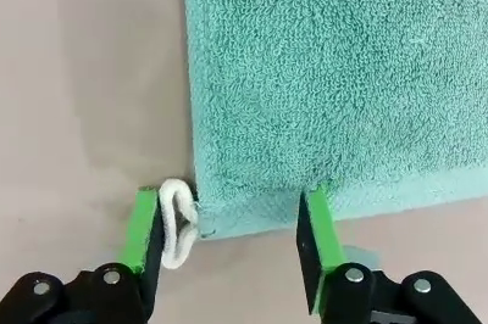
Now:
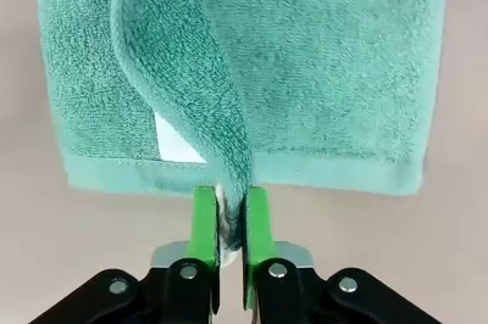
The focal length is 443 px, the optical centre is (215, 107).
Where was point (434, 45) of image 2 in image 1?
out of view
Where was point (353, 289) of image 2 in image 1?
on the gripper
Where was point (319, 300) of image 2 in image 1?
on the gripper
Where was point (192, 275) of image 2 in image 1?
on the gripper
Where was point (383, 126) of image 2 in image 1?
out of view
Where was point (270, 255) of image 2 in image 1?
on the gripper
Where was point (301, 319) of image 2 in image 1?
on the gripper
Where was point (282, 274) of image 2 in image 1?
on the gripper
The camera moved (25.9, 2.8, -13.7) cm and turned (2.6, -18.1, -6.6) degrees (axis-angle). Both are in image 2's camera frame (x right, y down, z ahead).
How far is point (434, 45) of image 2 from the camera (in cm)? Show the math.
In image 1: out of view, so can't triangulate
Estimated depth ≈ 18.6 cm
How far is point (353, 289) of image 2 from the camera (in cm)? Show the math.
In image 1: it moves with the camera, so can't triangulate
Estimated depth ≈ 9.5 cm
